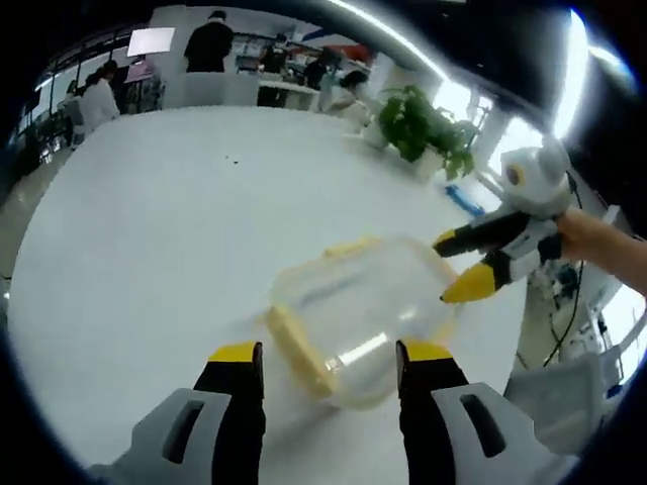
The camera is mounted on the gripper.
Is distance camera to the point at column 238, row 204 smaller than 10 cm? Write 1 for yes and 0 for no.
0
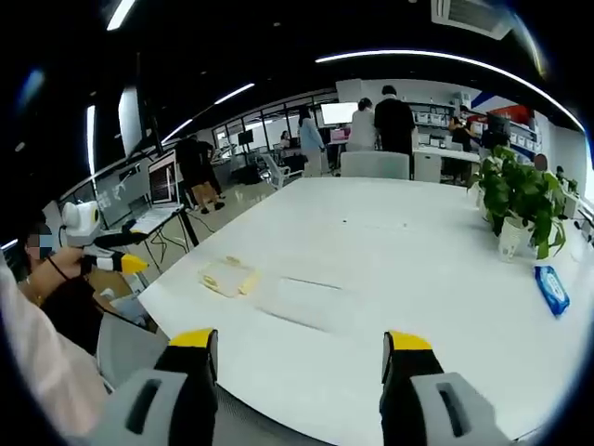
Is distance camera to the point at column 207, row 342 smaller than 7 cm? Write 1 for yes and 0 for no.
0
